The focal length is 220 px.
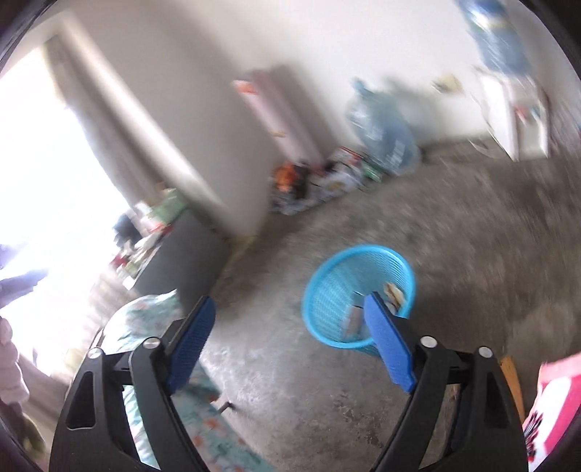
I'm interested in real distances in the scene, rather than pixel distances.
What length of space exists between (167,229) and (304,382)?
1.024 metres

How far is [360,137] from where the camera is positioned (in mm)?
981

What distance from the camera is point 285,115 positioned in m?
1.091

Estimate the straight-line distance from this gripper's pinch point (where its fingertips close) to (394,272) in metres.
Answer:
0.433

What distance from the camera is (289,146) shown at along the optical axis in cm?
118.3

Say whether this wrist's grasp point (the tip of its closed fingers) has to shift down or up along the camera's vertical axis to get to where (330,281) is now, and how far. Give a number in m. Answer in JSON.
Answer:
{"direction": "down", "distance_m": 0.070}

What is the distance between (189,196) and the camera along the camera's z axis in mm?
1335

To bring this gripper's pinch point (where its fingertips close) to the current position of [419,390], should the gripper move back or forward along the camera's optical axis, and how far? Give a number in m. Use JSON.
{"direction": "back", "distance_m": 0.080}

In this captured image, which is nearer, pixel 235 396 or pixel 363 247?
pixel 363 247

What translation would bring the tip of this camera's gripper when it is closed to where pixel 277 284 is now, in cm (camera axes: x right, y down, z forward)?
(-4.7, 15.6, 81.9)

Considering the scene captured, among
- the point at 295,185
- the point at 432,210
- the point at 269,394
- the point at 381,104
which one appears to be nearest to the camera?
the point at 269,394

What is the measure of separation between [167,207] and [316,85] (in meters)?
1.094

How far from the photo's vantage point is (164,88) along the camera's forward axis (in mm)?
926

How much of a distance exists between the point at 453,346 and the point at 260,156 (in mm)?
1463

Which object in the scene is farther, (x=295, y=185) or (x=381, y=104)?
(x=295, y=185)

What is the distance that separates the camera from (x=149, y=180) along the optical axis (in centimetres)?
122.3

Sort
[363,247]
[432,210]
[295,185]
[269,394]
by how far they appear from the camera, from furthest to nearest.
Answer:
[295,185] → [432,210] → [269,394] → [363,247]

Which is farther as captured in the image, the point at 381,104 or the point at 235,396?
the point at 381,104

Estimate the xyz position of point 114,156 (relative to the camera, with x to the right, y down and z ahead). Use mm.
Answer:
(-1114, -533, 1042)

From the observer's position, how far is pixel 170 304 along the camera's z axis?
614 mm

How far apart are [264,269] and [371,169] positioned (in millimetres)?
730

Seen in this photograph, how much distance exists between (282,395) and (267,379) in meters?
0.088

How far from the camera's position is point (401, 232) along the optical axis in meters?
0.740

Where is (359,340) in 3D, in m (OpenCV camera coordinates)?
(0.141, 0.197, 0.391)

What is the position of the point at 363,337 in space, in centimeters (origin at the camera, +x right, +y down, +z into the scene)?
(14.8, 19.2, 39.1)

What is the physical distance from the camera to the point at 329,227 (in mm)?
1009

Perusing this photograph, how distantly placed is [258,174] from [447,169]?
1.119 meters
